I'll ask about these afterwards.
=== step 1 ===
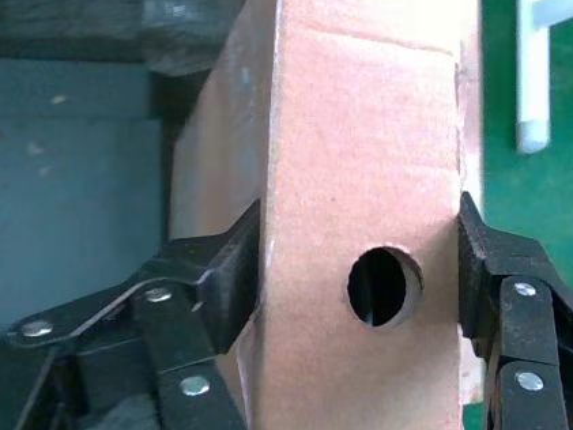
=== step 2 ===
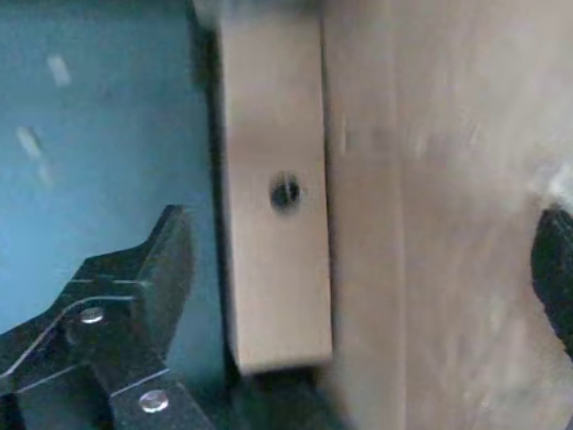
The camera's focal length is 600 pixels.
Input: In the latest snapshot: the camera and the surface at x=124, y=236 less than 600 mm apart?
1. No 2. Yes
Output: 2. Yes
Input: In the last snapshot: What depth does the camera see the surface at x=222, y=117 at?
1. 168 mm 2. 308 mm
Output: 2. 308 mm
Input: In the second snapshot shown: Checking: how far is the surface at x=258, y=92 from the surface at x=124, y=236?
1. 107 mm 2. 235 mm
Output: 1. 107 mm
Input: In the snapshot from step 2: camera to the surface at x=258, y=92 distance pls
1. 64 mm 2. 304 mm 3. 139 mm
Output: 2. 304 mm
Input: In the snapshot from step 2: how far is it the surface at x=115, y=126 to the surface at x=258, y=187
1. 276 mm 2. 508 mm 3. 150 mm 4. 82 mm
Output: 4. 82 mm
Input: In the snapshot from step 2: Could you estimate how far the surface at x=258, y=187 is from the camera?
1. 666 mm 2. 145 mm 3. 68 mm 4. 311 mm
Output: 4. 311 mm
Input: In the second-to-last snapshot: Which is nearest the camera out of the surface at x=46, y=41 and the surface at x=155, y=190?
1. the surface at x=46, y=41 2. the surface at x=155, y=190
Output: 1. the surface at x=46, y=41
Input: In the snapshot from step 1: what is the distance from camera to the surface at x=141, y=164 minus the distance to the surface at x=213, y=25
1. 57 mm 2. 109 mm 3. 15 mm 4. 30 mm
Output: 2. 109 mm
